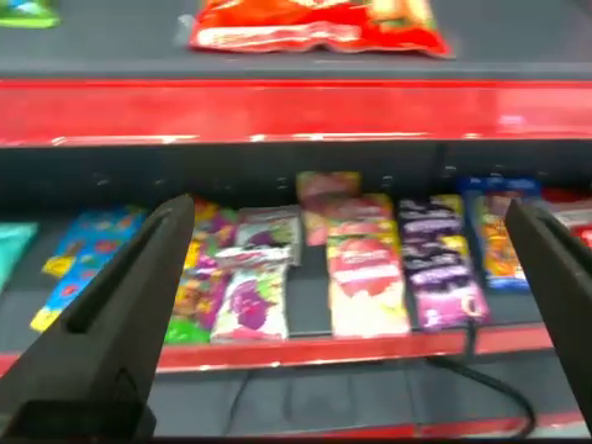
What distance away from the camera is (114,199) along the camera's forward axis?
0.734 meters

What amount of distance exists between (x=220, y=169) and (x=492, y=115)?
518mm

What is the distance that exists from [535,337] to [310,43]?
1.854 feet

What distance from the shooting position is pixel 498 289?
0.617 metres

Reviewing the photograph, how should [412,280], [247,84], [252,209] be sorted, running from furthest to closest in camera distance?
[252,209] → [412,280] → [247,84]

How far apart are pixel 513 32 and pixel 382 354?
449mm

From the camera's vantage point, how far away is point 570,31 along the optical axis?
31.8 cm

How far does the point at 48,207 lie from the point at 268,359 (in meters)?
0.465

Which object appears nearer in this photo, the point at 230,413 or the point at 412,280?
the point at 412,280

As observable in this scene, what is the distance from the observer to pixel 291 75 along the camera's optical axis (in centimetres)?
26.7

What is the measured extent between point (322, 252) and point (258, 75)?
0.438 m

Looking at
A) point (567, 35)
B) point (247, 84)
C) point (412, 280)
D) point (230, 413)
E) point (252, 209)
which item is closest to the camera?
point (247, 84)

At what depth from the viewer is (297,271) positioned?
65.2 centimetres

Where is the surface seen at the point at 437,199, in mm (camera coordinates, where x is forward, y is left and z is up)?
(724, -256, 40)

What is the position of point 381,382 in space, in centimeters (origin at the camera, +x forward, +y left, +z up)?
(91.4, -19.7, -36.9)

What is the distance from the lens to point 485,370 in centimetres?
93.6

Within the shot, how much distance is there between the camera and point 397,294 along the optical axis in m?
0.603

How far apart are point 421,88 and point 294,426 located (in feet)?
2.601

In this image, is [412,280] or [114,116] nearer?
[114,116]

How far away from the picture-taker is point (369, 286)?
0.605 meters

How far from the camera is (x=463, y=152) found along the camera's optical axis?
27.73 inches

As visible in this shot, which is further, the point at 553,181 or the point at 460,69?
the point at 553,181

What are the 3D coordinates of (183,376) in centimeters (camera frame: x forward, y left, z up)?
(91.1, 24.7, -34.3)
